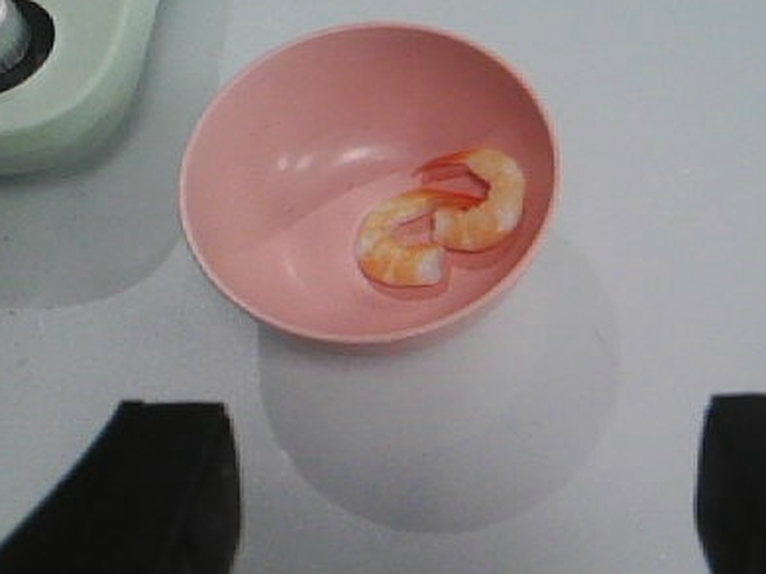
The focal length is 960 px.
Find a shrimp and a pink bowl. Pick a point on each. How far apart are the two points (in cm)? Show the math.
Shrimp: at (478, 229), depth ~ 36.4 cm
Pink bowl: at (321, 132), depth ~ 38.6 cm
Gap in the image plane ~ 7.3 cm
Depth gap = 38.6 - 36.4 = 2.2 cm
Distance = sqrt(gap in the image plane**2 + depth gap**2) = sqrt(7.3**2 + 2.2**2) = 7.6 cm
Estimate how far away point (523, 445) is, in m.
0.345
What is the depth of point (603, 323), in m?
0.368
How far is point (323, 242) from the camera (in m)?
0.379
